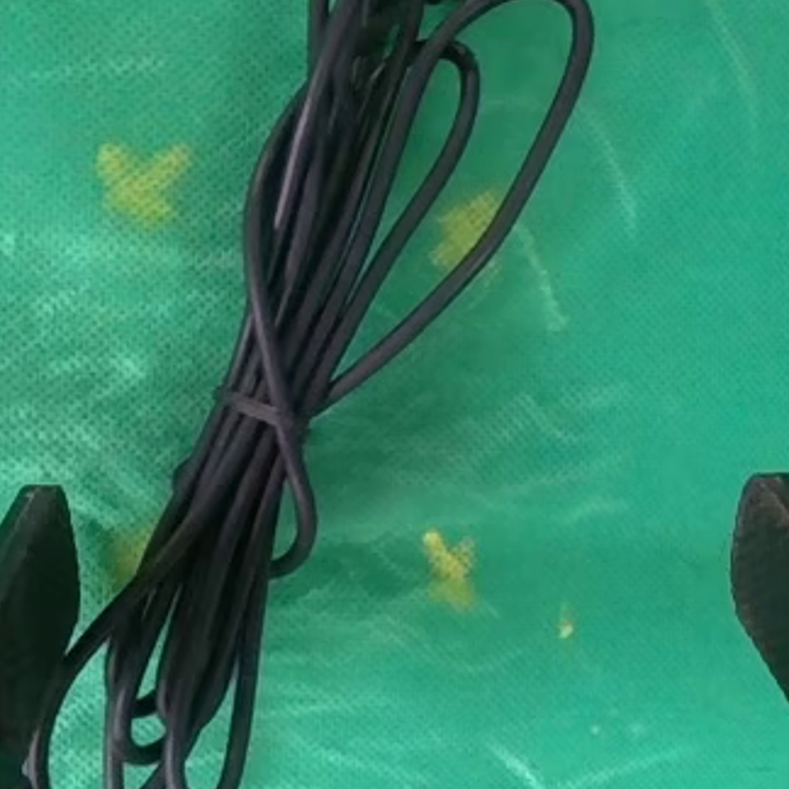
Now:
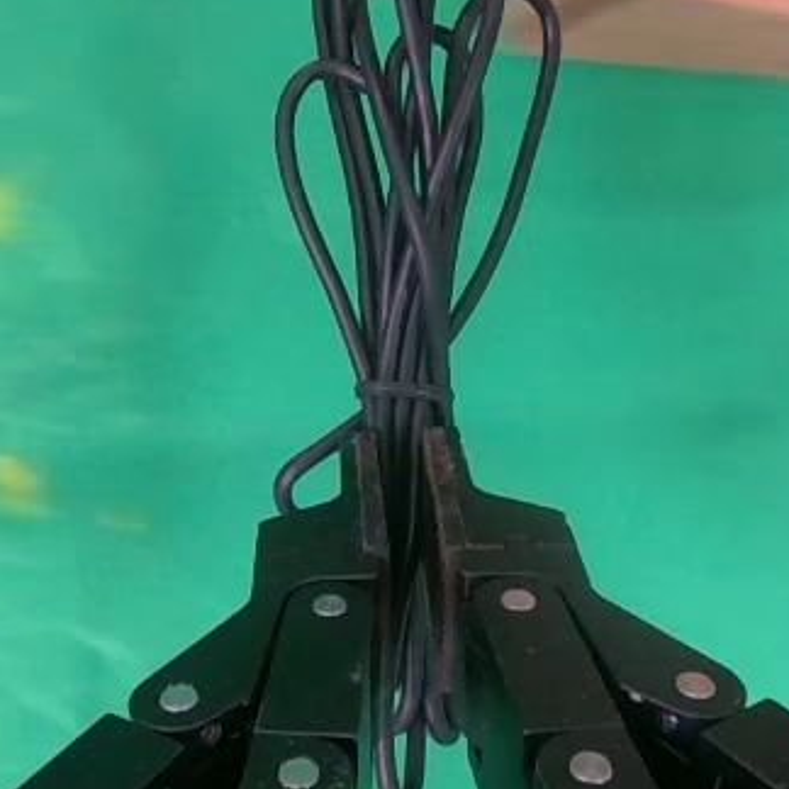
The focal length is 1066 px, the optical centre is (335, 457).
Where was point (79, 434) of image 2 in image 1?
[536, 518]
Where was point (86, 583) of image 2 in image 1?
[514, 696]
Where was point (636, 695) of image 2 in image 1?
on the gripper
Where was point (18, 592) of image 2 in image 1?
[437, 700]
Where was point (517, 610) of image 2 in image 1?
on the gripper
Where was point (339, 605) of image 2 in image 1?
on the gripper
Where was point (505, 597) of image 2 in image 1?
on the gripper
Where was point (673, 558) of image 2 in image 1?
out of view
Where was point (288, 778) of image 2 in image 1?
on the gripper
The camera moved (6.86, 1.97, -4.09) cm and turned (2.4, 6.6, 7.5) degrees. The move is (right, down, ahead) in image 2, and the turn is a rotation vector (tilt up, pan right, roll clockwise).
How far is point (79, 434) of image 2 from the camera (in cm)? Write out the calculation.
In image 1: (536, 518)
Lens distortion: small
With the camera's turn undone = (536, 518) rotated by (-2.4, -6.6, -7.5) degrees = (421, 543)
Shift in x = 421 - 79 = 342 px
Pixels from centre = 421 - 335 = 86 px
Depth = (focal length * move right - pixels from centre * move ahead) / shift = (1066 * 6.86 - 86 * (-4.09)) / 342 = (7312.76 - (-351.74)) / 342 = 7664.5 / 342 = 22.4 cm
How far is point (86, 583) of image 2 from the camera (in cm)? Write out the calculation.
In image 1: (514, 696)
Lens distortion: small
With the camera's turn undone = (514, 696) rotated by (-2.4, -6.6, -7.5) degrees = (423, 722)
Shift in x = 423 - 86 = 337 px
Pixels from centre = 423 - 335 = 88 px
Depth = (focal length * move right - pixels from centre * move ahead) / shift = (1066 * 6.86 - 88 * (-4.09)) / 337 = (7312.76 - (-359.92)) / 337 = 7672.68 / 337 = 22.8 cm
